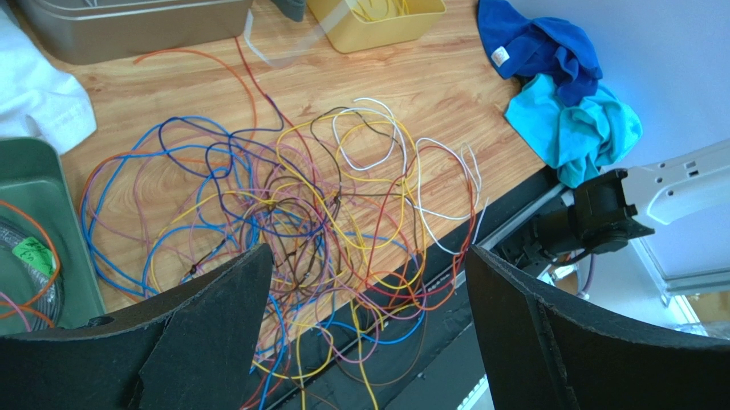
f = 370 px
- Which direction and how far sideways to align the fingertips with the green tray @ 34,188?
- 24.5cm left to line up with the green tray @ 34,188.
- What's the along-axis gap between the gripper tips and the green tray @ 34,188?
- It's 9.9cm.
